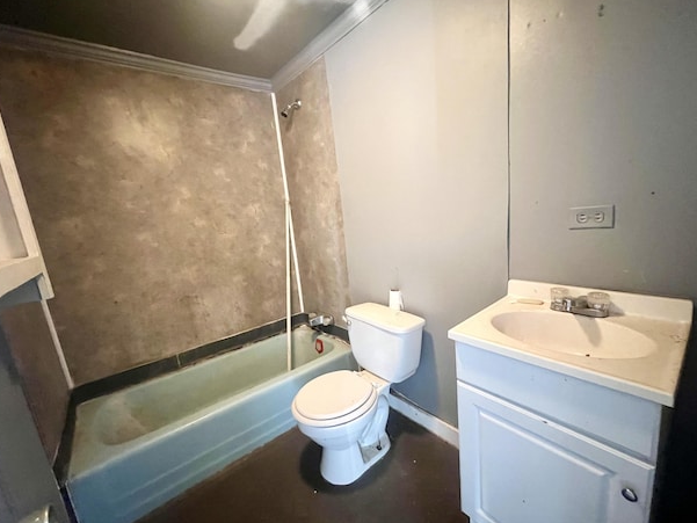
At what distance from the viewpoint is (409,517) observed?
1.18m

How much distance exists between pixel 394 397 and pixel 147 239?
190 centimetres

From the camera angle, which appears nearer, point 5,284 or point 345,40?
point 5,284

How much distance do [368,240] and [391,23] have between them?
1083 mm

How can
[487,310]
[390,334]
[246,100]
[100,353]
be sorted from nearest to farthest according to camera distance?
[487,310] → [390,334] → [100,353] → [246,100]

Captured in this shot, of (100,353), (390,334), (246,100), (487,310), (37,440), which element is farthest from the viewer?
(246,100)

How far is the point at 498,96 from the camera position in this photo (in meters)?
1.10

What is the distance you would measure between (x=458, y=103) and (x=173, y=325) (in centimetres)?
214

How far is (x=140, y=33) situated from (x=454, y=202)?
1868 millimetres

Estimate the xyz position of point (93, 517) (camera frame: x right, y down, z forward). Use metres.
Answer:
(-1.08, 1.08, 1.21)

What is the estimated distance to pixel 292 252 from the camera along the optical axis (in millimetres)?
2449

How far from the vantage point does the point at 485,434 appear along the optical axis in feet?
3.04

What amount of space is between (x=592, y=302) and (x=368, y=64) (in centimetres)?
149

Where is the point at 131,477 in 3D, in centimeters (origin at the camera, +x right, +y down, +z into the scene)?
(-98, 97, 129)

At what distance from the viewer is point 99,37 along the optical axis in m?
1.57

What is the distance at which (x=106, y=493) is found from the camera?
4.04 feet

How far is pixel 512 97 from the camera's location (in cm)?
107

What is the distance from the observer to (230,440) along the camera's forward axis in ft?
5.09

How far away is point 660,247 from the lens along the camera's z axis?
0.85m

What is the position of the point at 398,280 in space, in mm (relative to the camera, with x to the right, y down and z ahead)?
(291, 108, 1648)

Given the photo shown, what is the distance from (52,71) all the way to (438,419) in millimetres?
2816

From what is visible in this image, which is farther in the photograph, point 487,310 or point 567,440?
point 487,310

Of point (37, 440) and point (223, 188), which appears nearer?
point (37, 440)
